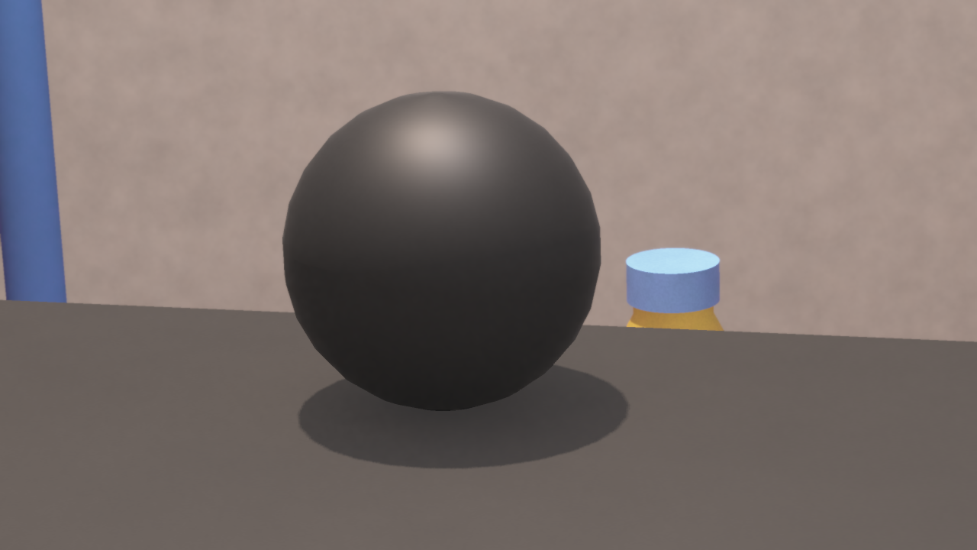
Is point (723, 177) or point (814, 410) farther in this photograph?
point (723, 177)

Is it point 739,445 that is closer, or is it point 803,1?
point 739,445

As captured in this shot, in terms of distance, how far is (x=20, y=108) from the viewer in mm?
812

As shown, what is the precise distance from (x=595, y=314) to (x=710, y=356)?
9.244ft

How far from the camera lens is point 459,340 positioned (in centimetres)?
49.7

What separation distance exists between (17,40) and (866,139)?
8.438 ft

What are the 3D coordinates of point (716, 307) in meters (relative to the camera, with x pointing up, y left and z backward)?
(-0.044, -0.306, -3.364)

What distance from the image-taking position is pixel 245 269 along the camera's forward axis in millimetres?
3375

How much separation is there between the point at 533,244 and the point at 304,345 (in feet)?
0.316

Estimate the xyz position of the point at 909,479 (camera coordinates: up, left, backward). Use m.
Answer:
(-0.039, -0.081, -0.481)

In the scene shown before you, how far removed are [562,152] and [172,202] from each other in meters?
2.871

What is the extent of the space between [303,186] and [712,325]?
311 mm

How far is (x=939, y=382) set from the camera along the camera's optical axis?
1.756 ft

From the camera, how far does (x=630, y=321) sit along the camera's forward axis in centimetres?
80.9

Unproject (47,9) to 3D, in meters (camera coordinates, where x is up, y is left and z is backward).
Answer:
(0.348, 0.579, -3.286)

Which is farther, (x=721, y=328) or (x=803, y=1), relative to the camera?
(x=803, y=1)

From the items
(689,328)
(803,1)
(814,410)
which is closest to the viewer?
(814,410)

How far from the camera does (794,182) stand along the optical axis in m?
3.312

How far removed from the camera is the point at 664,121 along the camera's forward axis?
329.6 centimetres

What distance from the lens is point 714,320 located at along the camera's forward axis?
80.5cm

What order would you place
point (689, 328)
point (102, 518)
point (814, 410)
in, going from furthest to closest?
1. point (689, 328)
2. point (814, 410)
3. point (102, 518)

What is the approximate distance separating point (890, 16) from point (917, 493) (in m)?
2.832

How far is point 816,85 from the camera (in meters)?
3.275
